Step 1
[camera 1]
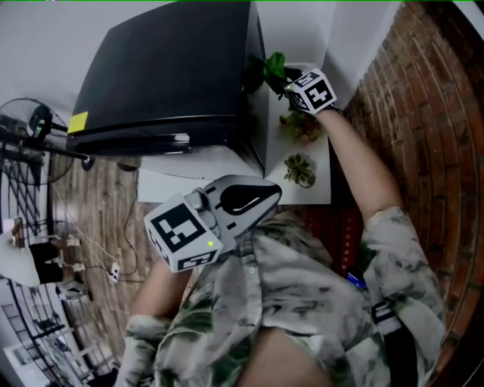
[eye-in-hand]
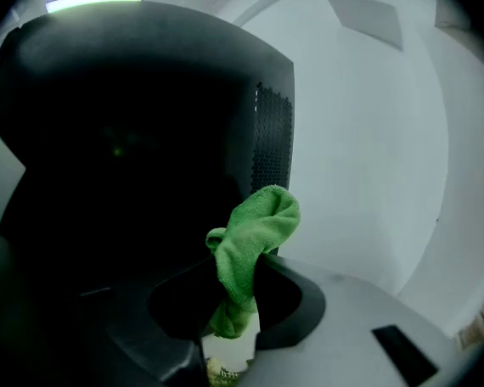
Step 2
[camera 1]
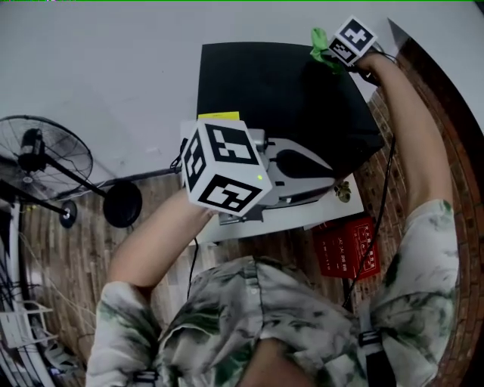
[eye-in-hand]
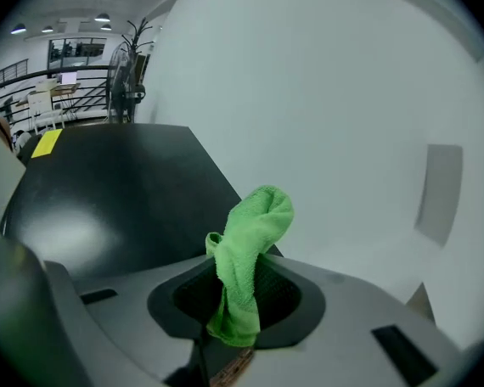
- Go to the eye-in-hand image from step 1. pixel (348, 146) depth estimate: 11 in
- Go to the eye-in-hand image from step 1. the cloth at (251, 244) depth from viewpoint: 3 in
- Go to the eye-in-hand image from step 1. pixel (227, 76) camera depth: 4 in
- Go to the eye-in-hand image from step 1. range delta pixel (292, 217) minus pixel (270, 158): -2 in
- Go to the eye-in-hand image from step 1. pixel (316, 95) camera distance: 13 in
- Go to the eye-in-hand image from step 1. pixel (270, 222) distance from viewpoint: 4 in
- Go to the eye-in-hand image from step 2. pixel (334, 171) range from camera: 13 in
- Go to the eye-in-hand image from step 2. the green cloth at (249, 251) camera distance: 4 in
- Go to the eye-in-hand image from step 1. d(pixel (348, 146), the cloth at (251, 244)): 15 in
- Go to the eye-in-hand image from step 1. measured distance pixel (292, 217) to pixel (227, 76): 5 in
